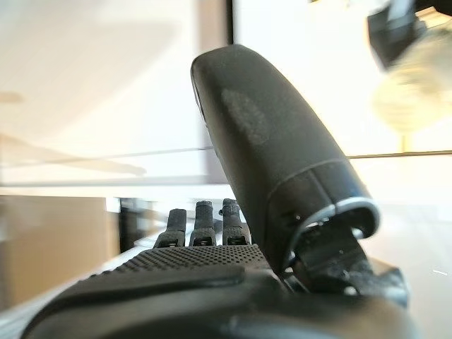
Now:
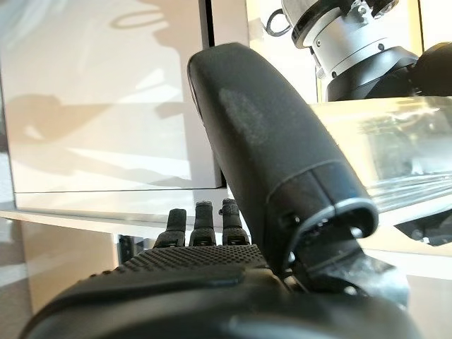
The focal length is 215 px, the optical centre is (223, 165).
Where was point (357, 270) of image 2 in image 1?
on the gripper
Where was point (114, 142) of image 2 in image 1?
[118, 109]
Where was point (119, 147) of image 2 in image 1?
[124, 114]
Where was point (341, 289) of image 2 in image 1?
on the gripper
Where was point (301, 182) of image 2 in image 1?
on the gripper
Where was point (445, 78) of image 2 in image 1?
out of view
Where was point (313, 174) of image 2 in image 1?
on the gripper
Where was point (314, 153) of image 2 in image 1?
on the gripper
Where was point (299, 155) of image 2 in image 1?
on the gripper
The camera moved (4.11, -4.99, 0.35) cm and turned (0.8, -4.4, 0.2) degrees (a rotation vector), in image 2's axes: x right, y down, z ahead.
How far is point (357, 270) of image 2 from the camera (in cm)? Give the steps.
In image 1: it moves with the camera, so can't triangulate
Estimated depth ≈ 4.7 cm
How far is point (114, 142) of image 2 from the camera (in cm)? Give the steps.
In image 1: (118, 109)
Lens distortion: small
Without the rotation = (118, 109) rotated by (-0.8, 4.4, -0.2) degrees = (138, 114)
Shift in y = 114 - 142 = -28 px
Pixels from centre = 114 - 165 = -51 px
Depth = (focal length · move down - pixels from centre · move ahead) / shift = (215 · (-4.99) - (-51) · 0.35) / (-28) = (-1072.85 - (-17.85)) / (-28) = -1055 / (-28) = 37.7 cm
